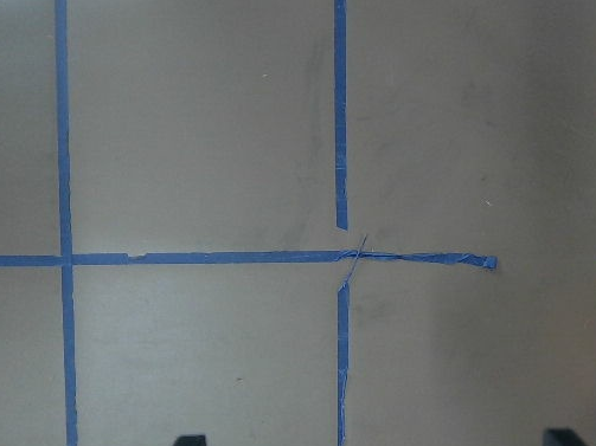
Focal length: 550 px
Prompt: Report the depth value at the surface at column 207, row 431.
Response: 0.496 m

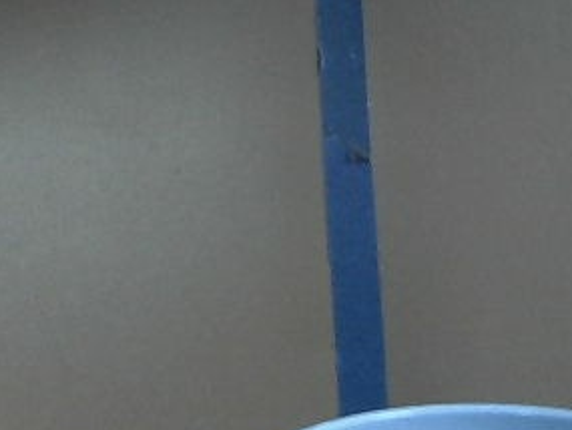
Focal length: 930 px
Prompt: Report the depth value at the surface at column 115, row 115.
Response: 0.201 m

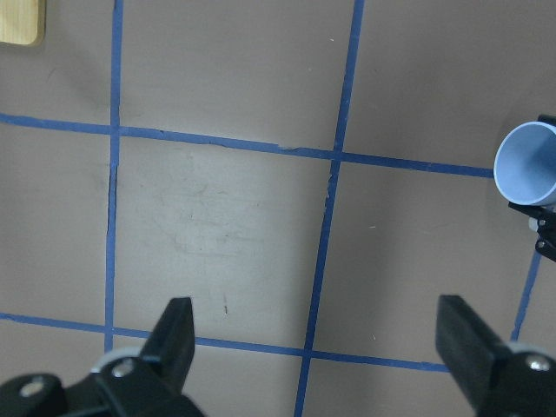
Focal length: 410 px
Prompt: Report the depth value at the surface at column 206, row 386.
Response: 0.495 m

